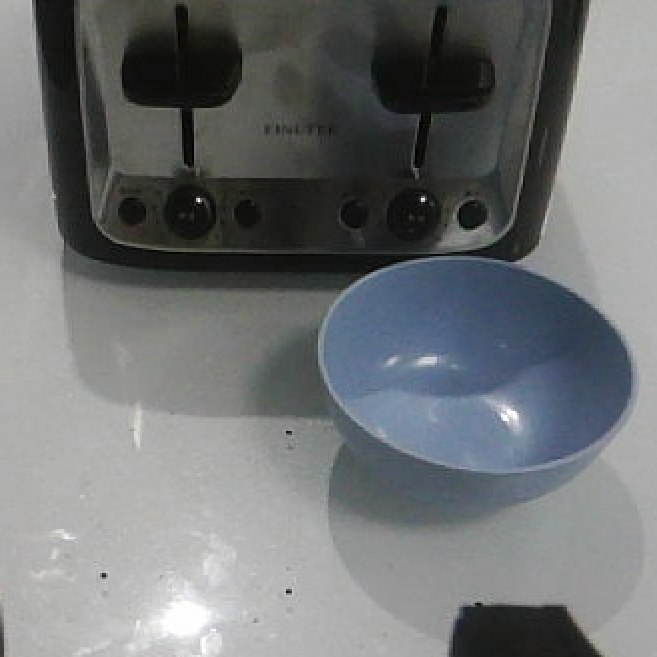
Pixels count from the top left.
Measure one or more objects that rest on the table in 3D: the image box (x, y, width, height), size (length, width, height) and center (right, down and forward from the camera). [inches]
- blue bowl: [318, 258, 315, 251], [5.2, 5.1, 2.3], [2.4, 1.3, 17.6] in

